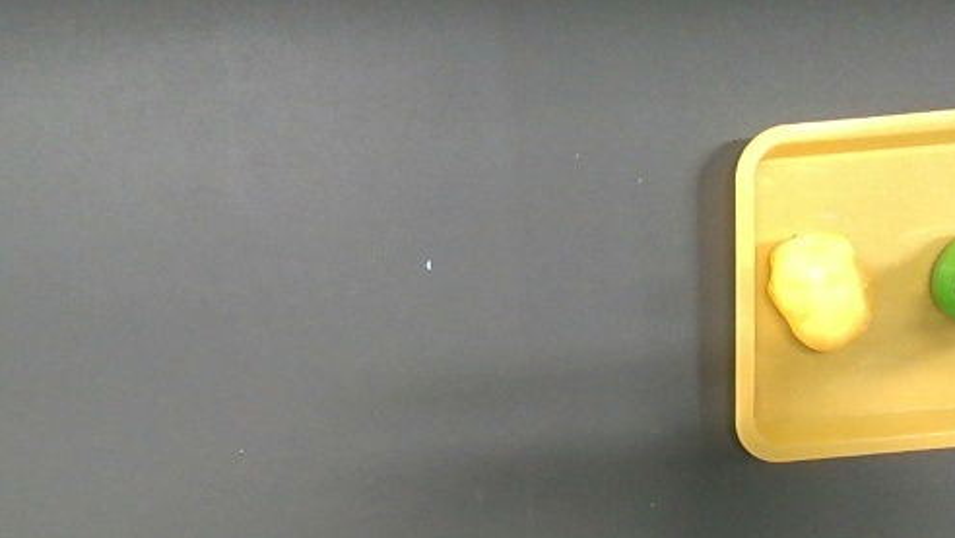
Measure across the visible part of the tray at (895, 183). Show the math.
Real span ≈ 26.5 cm
Opposite edges: (863, 119), (863, 453)
Span in the image = 453 - 119 = 334 px
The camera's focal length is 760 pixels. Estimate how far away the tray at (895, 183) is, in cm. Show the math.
Distance = focal length * real span / span in the image = 760 * 26.5 / 334 = 60.3 cm
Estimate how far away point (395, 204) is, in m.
0.597
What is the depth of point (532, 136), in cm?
58.7
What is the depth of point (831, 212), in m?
0.593
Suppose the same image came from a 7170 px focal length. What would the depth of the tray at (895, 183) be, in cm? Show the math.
Distance = focal length * real span / span in the image = 7170 * 26.5 / 334 = 568.9 cm
